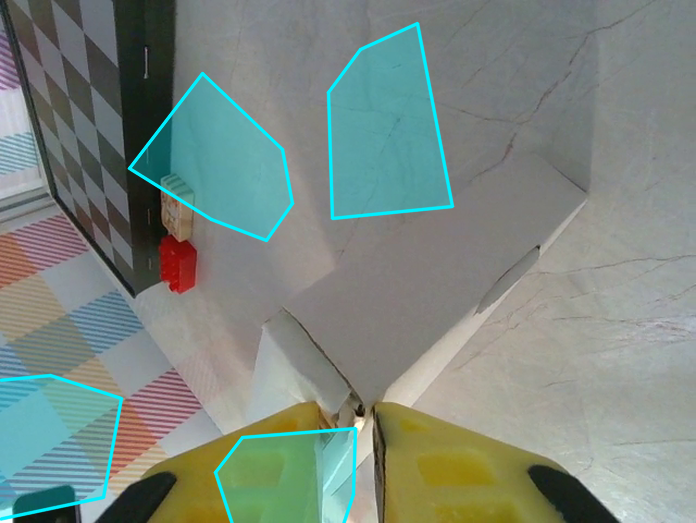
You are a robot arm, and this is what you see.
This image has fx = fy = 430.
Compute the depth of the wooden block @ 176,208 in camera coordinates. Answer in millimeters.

I'd say 373mm.

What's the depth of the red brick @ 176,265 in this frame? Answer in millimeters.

Depth: 419mm.

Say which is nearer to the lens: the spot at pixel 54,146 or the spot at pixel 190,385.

I'd say the spot at pixel 54,146.

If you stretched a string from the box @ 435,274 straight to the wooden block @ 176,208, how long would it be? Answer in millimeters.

Looks like 316mm.

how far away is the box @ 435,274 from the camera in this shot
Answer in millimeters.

111mm, roughly.

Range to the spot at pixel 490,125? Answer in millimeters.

It's roughly 172mm from the lens.

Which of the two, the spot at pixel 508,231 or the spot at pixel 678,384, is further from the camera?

Farther: the spot at pixel 678,384

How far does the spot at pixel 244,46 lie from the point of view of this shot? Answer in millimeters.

It's roughly 245mm from the lens.

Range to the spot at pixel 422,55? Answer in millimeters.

Somewhere near 178mm.

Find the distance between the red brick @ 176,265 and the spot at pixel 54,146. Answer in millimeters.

Approximately 182mm.

